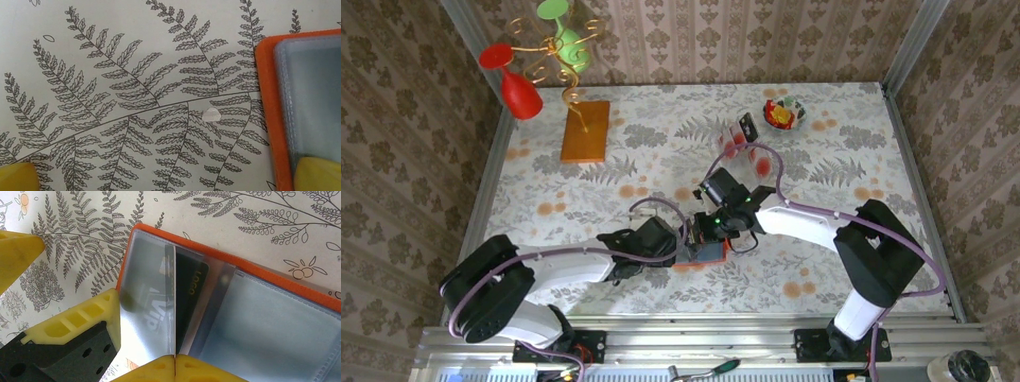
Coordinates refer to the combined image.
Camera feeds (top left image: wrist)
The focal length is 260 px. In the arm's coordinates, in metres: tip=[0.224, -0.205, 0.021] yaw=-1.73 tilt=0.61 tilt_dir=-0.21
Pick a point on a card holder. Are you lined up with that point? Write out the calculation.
Card holder: at (318, 111)
Going straight down, the gripper lands at: (165, 168)
Error right in the image: about 0.057 m
Error up in the image: about 0.021 m
Image right, in the arm's axes = (cos(yaw), sin(yaw)) = (cos(-1.73), sin(-1.73)) = (-0.159, -0.987)
Image up, in the arm's axes = (-sin(yaw), cos(yaw)) = (0.987, -0.159)
Move = error right * image right + error up * image up = 0.057 * (-0.159, -0.987) + 0.021 * (0.987, -0.159) = (0.012, -0.060) m
Target = tip + move = (0.224, -0.205) + (0.012, -0.060) = (0.236, -0.265) m
Length of the move = sqrt(0.012^2 + (-0.060)^2) = 0.061 m
Lined up (within 0.02 m)? 0.061 >= 0.02, so no
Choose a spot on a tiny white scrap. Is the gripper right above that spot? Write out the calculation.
Tiny white scrap: at (212, 114)
Going straight down, the gripper lands at: (165, 168)
Error right in the image: about 0.020 m
Error up in the image: about 0.021 m
Image right, in the arm's axes = (cos(yaw), sin(yaw)) = (cos(-1.73), sin(-1.73)) = (-0.159, -0.987)
Image up, in the arm's axes = (-sin(yaw), cos(yaw)) = (0.987, -0.159)
Move = error right * image right + error up * image up = 0.020 * (-0.159, -0.987) + 0.021 * (0.987, -0.159) = (0.018, -0.023) m
Target = tip + move = (0.224, -0.205) + (0.018, -0.023) = (0.242, -0.228) m
Length of the move = sqrt(0.018^2 + (-0.023)^2) = 0.029 m
Lined up (within 0.02 m)? 0.029 >= 0.02, so no
